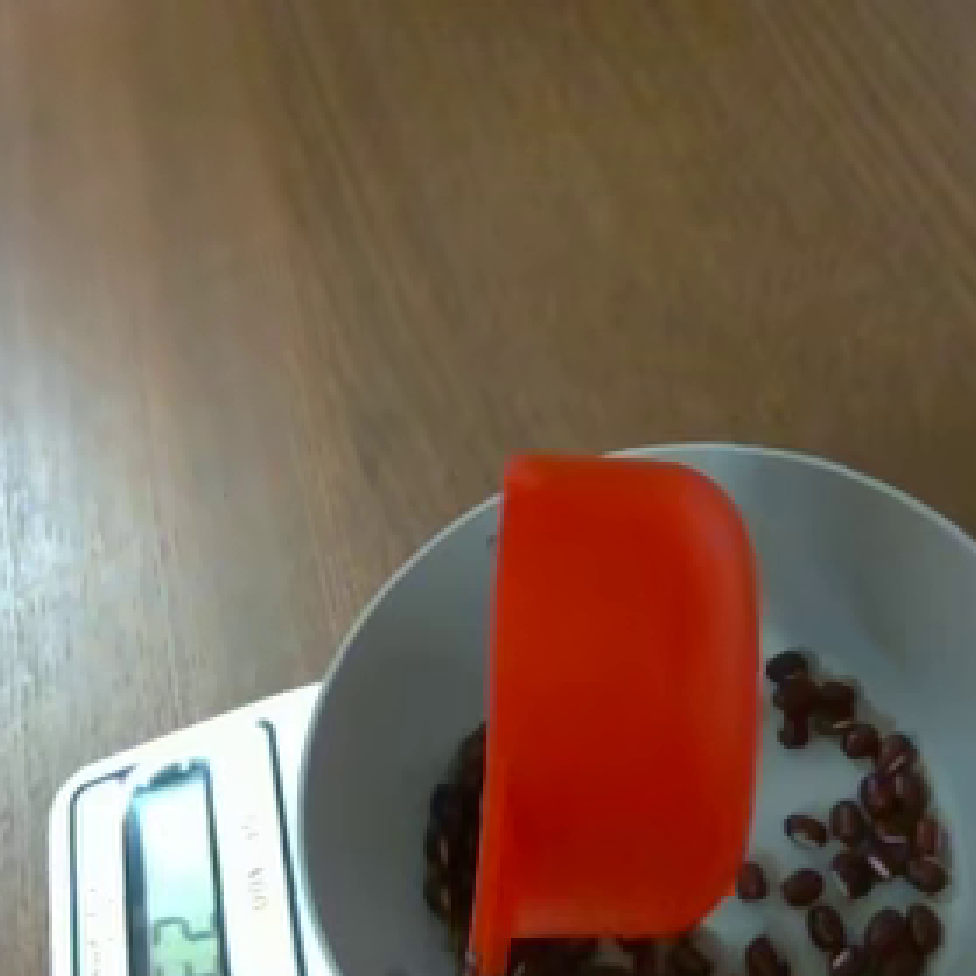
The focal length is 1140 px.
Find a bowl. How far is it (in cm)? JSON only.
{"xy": [886, 592], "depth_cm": 19.8}
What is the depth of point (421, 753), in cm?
20.6
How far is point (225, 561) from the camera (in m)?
0.320
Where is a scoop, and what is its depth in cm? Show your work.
Pixel: (624, 659)
Endpoints: (489, 721), (758, 738)
Apparent span = √((758 − 489)² + (738 − 721)²) = 270 px
True span ≈ 2.4 cm
Depth = focal length × true span / apparent span = 1140 × 2.4 / 270 = 10.1 cm
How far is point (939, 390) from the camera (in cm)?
30.2
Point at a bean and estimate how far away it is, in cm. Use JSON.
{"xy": [827, 928], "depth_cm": 19.6}
